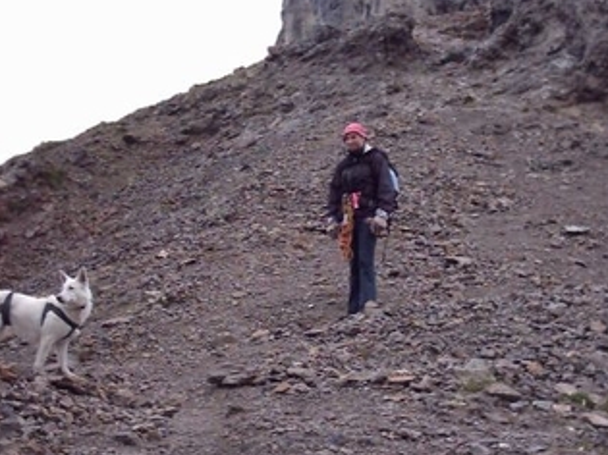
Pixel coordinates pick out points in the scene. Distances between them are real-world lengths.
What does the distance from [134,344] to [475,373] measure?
4.50 m

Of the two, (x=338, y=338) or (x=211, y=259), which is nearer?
(x=338, y=338)

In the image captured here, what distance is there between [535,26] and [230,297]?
1593 centimetres

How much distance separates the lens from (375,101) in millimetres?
24786

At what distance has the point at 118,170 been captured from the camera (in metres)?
25.8

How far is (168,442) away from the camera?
366 inches

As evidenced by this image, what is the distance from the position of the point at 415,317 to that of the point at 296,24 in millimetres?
46748

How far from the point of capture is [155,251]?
58.9 feet

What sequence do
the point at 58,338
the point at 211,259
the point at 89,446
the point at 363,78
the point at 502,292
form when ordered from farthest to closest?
1. the point at 363,78
2. the point at 211,259
3. the point at 502,292
4. the point at 58,338
5. the point at 89,446

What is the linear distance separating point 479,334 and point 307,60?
18.6m

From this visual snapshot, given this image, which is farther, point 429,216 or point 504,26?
point 504,26

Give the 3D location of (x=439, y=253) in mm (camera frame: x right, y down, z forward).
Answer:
(1924, 372, 15344)

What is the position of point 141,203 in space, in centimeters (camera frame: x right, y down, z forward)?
(-349, -52, 2313)

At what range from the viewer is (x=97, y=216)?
23.0 meters

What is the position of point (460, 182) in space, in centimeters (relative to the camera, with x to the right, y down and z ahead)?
(274, -79, 1891)

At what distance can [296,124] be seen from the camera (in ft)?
81.2

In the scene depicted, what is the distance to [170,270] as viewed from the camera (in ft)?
53.4

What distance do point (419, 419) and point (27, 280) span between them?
12604 millimetres

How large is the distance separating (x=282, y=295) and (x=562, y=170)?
25.6ft

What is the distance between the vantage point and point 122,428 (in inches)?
371

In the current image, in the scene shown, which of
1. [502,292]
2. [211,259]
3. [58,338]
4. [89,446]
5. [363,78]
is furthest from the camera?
[363,78]

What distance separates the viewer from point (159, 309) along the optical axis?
1424 cm

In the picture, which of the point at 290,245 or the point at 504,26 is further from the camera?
the point at 504,26
